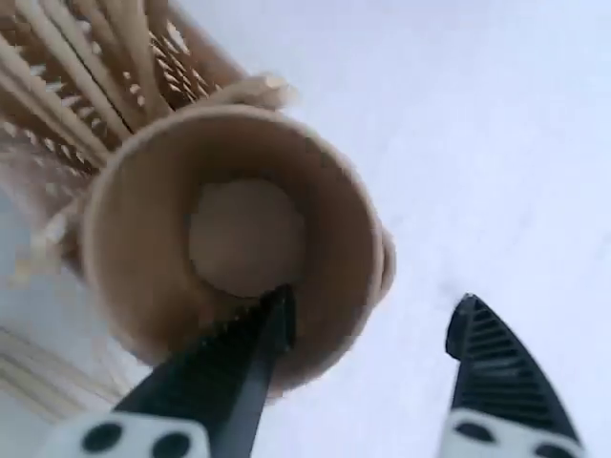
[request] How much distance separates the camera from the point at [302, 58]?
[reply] Estimated at 30.9 centimeters.
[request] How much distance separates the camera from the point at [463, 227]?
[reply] Estimated at 32.7 centimeters.
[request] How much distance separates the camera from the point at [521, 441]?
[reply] Estimated at 7.3 centimeters.
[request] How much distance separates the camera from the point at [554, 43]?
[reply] Estimated at 32.8 centimeters.
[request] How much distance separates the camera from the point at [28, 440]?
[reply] Estimated at 28.6 centimeters.
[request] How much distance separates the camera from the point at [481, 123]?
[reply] Estimated at 32.7 centimeters.
